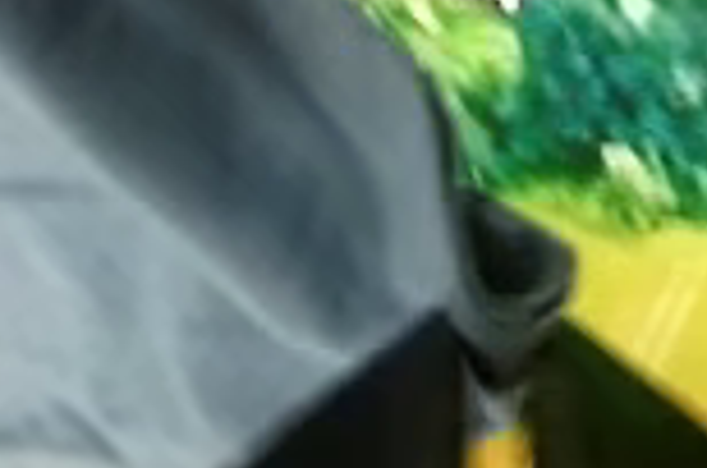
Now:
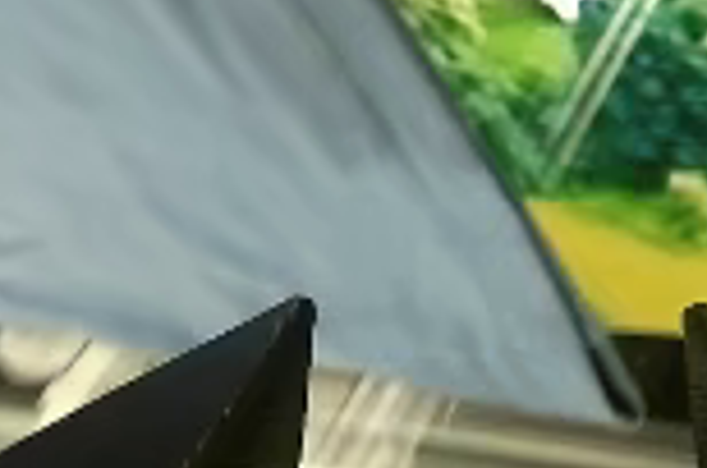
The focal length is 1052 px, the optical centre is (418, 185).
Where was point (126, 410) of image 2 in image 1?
on the gripper
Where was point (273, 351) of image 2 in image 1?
on the gripper
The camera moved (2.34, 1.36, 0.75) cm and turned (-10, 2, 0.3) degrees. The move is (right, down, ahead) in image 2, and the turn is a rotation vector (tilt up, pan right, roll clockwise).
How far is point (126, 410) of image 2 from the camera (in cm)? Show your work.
Match in image 1: it moves with the camera, so can't triangulate
Estimated depth ≈ 12.5 cm
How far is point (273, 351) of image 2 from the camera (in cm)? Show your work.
Match in image 1: it moves with the camera, so can't triangulate
Estimated depth ≈ 14.3 cm
